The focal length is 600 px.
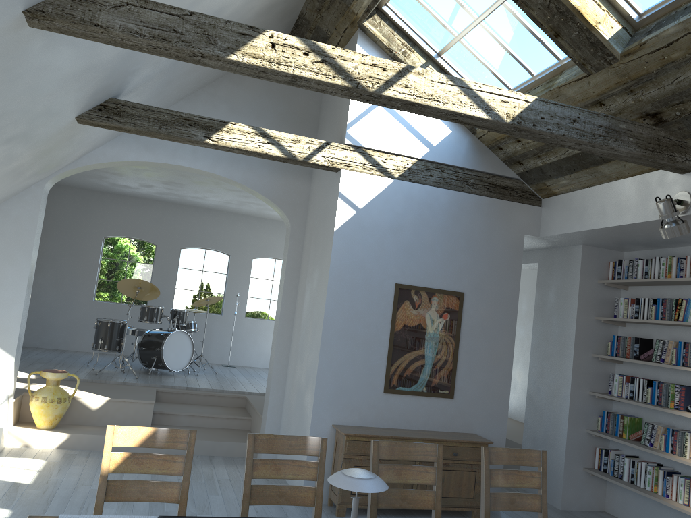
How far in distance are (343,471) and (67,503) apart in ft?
10.9

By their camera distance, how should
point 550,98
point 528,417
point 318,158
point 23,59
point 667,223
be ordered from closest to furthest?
point 23,59
point 667,223
point 550,98
point 318,158
point 528,417

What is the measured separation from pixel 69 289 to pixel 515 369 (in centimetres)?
784

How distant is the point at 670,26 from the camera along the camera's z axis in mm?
3700

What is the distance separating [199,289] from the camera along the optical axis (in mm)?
11583

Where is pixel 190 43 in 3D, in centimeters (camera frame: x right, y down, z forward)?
(-87, -122, 338)

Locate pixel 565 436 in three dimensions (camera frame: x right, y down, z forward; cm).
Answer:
(229, 185, 625)

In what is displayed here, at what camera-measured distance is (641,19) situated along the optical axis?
4.06 metres

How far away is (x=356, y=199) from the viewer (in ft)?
18.7

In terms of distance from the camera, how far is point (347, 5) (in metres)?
5.61

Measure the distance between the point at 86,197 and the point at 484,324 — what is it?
26.6 feet

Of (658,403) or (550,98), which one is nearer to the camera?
(550,98)

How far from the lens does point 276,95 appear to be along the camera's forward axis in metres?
6.83

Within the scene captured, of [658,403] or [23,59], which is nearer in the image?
[23,59]

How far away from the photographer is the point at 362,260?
5.68 meters

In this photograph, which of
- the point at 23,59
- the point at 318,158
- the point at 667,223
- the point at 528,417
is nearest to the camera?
the point at 23,59

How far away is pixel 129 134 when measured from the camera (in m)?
6.34

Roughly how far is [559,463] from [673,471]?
1.11 m

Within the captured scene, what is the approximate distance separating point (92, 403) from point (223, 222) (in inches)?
216

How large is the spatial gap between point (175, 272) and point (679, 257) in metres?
8.58

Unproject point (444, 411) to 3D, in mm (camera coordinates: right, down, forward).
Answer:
(964, 1491, 5838)

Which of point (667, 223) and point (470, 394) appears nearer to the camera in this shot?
point (667, 223)

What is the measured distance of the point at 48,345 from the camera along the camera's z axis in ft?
35.0
